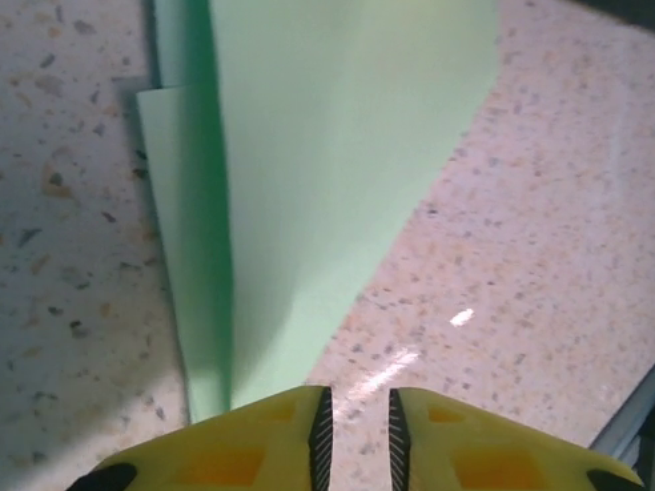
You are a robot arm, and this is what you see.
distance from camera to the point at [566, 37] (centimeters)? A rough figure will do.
approx. 16 cm

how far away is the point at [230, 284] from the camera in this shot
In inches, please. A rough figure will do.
approx. 4 in

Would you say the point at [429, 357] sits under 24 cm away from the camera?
yes

